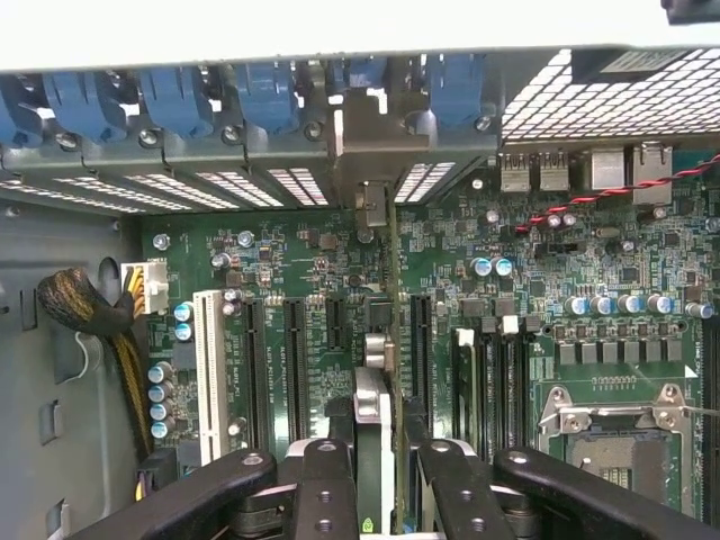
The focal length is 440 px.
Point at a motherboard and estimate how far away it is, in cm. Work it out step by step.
Location: (551, 338)
Endpoints: (149, 336), (706, 344)
Apparent size = sqrt((706 - 149)^2 + (344 - 336)^2) = 557 px
Actual size ≈ 27.6 cm
Distance from the camera = focal length * actual size / apparent size = 440 * 27.6 / 557 = 21.8 cm
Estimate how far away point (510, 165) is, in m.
0.20
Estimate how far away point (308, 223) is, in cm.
21.7
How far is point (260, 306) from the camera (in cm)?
21.5
